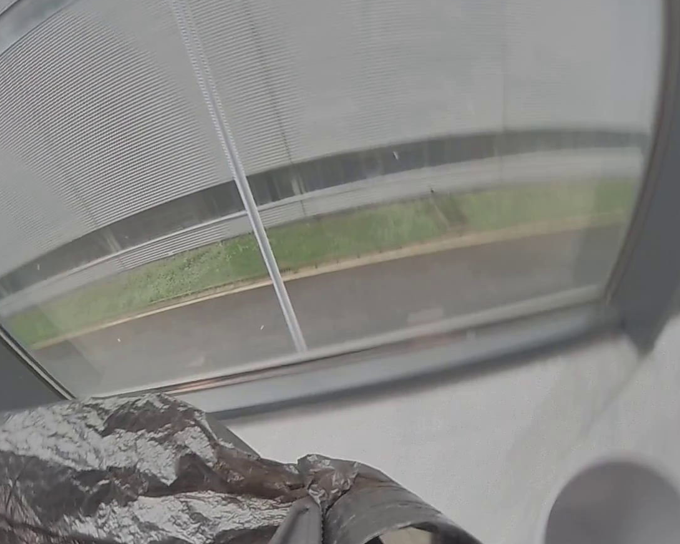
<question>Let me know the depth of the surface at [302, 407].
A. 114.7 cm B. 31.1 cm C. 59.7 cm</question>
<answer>C.</answer>
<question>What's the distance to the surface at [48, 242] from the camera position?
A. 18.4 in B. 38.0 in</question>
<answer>A.</answer>
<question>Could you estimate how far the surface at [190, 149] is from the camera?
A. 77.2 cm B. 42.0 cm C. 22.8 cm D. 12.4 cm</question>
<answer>B.</answer>
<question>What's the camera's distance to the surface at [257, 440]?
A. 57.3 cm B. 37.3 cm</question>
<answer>A.</answer>
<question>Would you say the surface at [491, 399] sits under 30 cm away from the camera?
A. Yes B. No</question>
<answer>B.</answer>
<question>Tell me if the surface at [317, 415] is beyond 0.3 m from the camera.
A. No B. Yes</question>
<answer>B.</answer>
